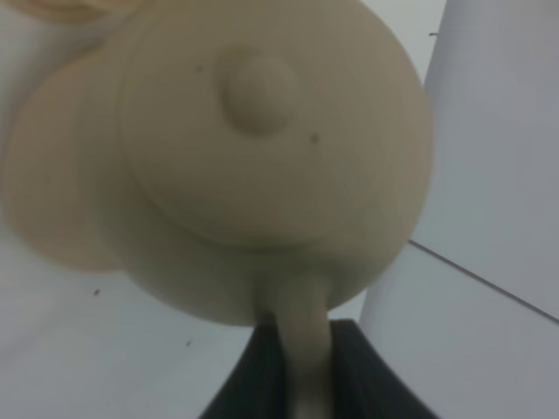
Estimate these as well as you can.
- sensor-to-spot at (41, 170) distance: 8.7 inches
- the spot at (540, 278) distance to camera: 17.0 inches
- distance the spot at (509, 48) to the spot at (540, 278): 7.2 inches
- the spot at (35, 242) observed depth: 9.3 inches
